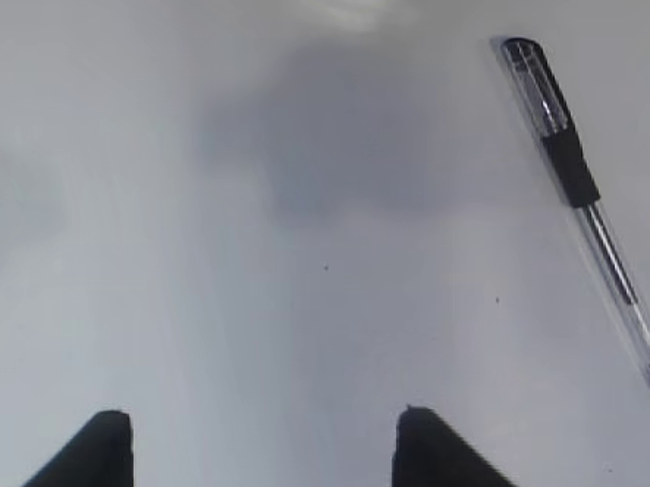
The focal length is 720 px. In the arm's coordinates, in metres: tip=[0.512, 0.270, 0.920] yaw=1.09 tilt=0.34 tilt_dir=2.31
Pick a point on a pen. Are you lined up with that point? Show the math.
Pen: pixel (537, 87)
Spot straight below the gripper: (208, 340)
Offset right in the image ≈ 0.121 m
Offset up in the image ≈ 0.095 m
Image right, in the arm's axes = (cos(yaw), sin(yaw)) = (cos(1.09), sin(1.09)) = (0.462, 0.887)
Image up, in the arm's axes = (-sin(yaw), cos(yaw)) = (-0.887, 0.462)
Move = offset right × image right + offset up × image up = 0.121 × (0.462, 0.887) + 0.095 × (-0.887, 0.462) = (-0.028, 0.151) m
New position = tip + move = (0.512, 0.270) + (-0.028, 0.151) = (0.484, 0.421) m
Length of the move = √((-0.028)² + 0.151²) = 0.154 m
Lined up (within 0.02 m)? 0.154 ≥ 0.02, so no
